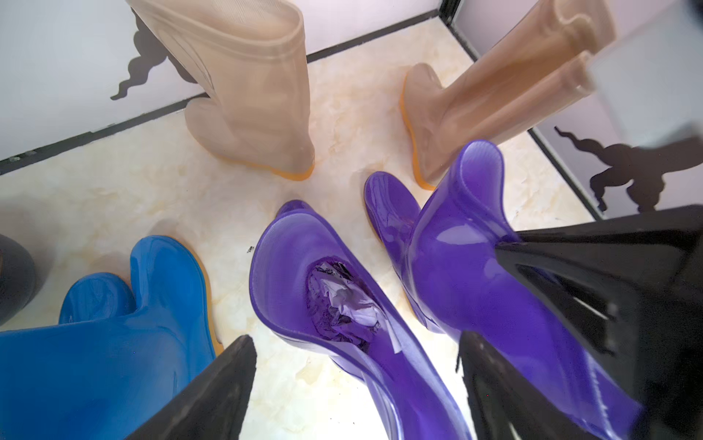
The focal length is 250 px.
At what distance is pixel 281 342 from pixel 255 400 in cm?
7.4

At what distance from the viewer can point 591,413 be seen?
0.134 meters

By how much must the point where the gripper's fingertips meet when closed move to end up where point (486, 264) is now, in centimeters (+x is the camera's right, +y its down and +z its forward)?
(9.3, -1.5, 7.8)

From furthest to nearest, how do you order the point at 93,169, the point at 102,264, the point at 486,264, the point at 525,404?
the point at 93,169 → the point at 102,264 → the point at 486,264 → the point at 525,404

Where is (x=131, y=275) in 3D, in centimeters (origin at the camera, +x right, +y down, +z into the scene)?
(-30.1, 8.3, 33.3)

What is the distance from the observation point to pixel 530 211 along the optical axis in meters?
0.456

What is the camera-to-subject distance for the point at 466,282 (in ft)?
0.633

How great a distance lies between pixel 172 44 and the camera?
0.224 m

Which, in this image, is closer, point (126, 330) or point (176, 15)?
point (176, 15)

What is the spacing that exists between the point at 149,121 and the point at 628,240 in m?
0.648

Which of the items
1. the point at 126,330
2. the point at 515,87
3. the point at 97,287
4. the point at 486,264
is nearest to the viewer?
the point at 486,264

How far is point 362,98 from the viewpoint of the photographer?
50.0cm

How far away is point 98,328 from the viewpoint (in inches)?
8.02

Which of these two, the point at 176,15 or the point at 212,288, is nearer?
the point at 176,15

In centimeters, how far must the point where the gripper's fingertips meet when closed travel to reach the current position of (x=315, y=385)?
31.8

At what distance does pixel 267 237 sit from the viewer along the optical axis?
0.148 meters

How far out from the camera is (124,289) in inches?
13.40

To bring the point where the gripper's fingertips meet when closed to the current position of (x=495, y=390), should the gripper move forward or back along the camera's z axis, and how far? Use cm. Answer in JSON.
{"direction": "back", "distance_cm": 2.2}

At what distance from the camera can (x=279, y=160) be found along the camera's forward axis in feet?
1.258

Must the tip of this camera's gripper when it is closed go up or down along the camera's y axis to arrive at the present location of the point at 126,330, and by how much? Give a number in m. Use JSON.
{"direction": "down", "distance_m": 0.053}

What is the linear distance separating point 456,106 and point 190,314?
47.3cm

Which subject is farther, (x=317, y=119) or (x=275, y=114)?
(x=317, y=119)

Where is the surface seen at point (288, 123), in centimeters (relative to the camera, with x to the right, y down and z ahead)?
(-7.7, -9.5, 28.7)

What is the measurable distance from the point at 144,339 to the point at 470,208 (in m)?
0.311

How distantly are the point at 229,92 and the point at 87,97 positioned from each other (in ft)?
1.206

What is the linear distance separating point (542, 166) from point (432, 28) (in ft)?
1.231

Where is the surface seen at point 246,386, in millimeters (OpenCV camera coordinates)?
(-39, 60, 89)
